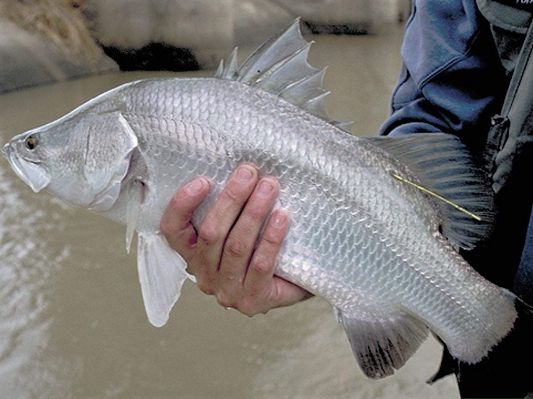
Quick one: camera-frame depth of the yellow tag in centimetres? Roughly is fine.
Maybe 75 cm.
